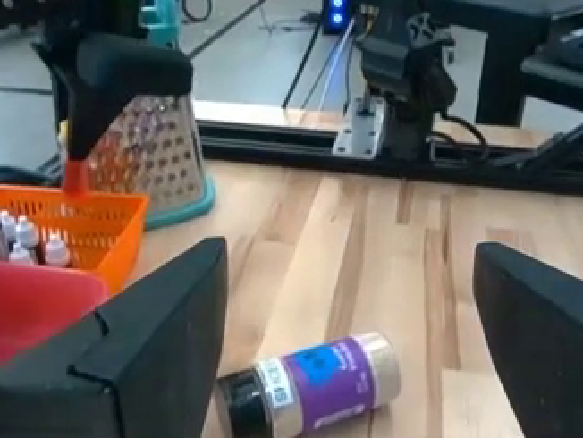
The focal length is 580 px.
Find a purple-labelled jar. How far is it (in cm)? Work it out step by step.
Pixel: (310, 383)
Endpoints: (226, 419), (394, 357)
Size in the image = √((394 - 226)² + (419 - 357)²) = 179 px
True size ≈ 10.9 cm
Depth = focal length · true size / size in the image = 580 · 10.9 / 179 = 35.3 cm
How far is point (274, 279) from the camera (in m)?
0.497
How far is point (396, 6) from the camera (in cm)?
58.0
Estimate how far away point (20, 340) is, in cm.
42.1
